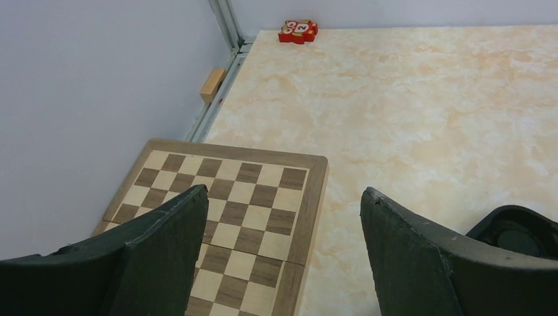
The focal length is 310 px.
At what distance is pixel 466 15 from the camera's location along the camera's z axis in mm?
521

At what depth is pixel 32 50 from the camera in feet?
1.051

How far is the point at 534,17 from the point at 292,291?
57.8cm

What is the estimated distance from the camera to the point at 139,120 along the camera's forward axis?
0.473 metres

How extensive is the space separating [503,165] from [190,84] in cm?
51.2

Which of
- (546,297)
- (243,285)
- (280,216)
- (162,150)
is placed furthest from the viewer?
(162,150)

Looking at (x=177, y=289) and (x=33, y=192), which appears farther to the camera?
(x=33, y=192)

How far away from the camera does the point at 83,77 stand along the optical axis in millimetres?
378

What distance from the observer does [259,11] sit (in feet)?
2.063

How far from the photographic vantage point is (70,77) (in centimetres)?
36.3

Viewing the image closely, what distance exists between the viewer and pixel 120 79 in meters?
0.430

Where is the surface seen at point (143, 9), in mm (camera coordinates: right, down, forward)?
(-202, -222, 453)

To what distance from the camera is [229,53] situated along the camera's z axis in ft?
2.234

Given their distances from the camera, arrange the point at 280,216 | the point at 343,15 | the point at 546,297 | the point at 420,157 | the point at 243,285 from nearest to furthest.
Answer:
the point at 546,297, the point at 243,285, the point at 280,216, the point at 420,157, the point at 343,15

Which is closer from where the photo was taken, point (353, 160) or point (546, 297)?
point (546, 297)

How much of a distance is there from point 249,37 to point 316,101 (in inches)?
11.29

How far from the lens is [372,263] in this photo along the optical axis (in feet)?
0.427

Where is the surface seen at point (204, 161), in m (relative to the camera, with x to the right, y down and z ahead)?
(-0.107, 0.005, 0.440)

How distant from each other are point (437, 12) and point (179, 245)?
59.8 cm

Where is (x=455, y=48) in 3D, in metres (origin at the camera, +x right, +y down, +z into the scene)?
(0.294, -0.182, 0.503)

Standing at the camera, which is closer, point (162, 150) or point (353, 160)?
point (353, 160)

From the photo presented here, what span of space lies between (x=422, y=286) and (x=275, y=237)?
10.95 inches

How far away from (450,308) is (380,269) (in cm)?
5.0
